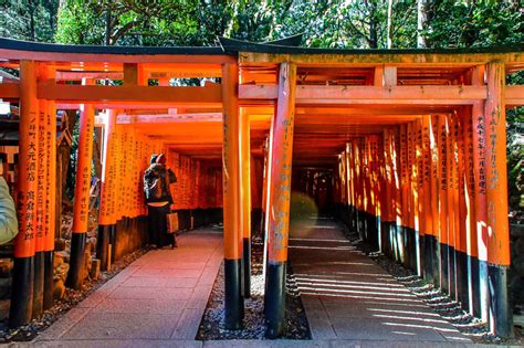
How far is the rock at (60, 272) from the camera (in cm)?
638.3
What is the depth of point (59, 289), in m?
6.070
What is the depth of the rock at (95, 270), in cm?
725.0
